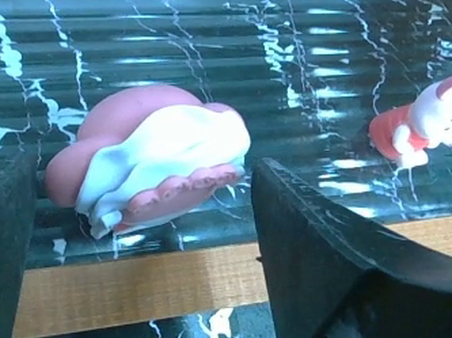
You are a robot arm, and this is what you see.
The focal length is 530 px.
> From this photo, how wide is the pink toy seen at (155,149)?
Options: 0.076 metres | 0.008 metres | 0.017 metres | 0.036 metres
0.036 metres
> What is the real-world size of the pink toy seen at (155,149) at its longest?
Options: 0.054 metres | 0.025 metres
0.054 metres
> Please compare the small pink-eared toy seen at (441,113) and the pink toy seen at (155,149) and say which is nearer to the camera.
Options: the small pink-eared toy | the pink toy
the pink toy
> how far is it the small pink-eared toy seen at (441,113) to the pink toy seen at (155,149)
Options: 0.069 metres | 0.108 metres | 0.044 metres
0.108 metres
